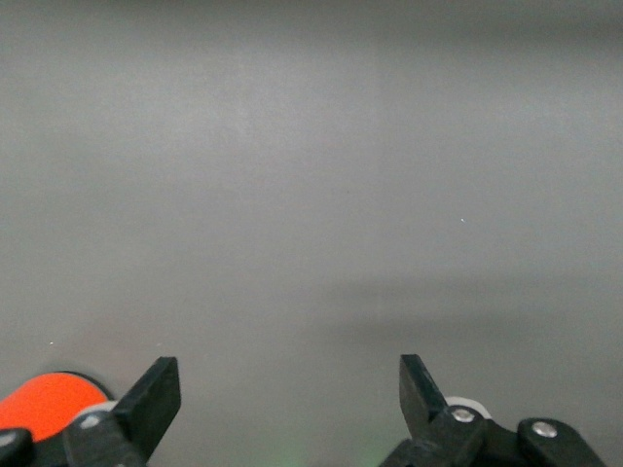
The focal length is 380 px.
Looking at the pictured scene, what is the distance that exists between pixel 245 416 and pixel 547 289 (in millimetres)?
557

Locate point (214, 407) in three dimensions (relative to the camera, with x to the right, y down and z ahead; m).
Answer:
(-0.174, 0.295, 0.652)

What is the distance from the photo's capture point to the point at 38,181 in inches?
23.53

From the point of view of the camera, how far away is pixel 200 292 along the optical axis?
0.623 meters

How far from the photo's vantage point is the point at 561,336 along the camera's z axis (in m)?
0.634

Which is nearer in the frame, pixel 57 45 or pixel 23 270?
pixel 57 45

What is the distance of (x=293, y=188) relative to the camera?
599mm

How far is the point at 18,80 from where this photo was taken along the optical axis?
0.577 metres

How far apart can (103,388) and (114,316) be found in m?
0.133

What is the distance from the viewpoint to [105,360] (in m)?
0.639

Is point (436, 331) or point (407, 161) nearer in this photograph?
point (407, 161)

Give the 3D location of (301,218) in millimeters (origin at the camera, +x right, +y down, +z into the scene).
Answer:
(-21, -31, 605)

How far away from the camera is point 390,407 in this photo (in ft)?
2.137

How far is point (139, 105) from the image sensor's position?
1.907 feet

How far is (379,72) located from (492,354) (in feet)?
1.640

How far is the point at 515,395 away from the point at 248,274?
1.653ft
